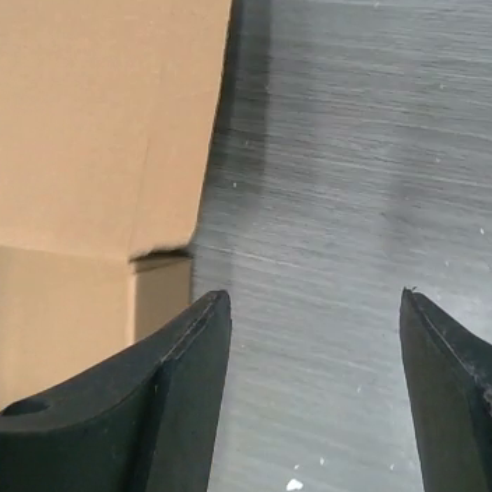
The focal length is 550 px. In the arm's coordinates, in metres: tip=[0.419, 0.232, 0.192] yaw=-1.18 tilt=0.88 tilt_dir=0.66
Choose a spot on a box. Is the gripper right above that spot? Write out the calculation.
Box: at (53, 24)
Where the gripper would land: (408, 255)
Error right in the picture ≈ -0.236 m
Error up in the picture ≈ 0.150 m
Picture right, in the arm's axes = (cos(yaw), sin(yaw)) = (cos(-1.18), sin(-1.18)) = (0.381, -0.925)
Picture up, in the arm's axes = (-sin(yaw), cos(yaw)) = (0.925, 0.381)
Move = error right × picture right + error up × picture up = -0.236 × (0.381, -0.925) + 0.150 × (0.925, 0.381) = (0.049, 0.275) m
New position = tip + move = (0.419, 0.232) + (0.049, 0.275) = (0.468, 0.507) m
Distance to move = √(0.049² + 0.275²) = 0.279 m
Lined up (within 0.02 m)? 0.279 ≥ 0.02, so no
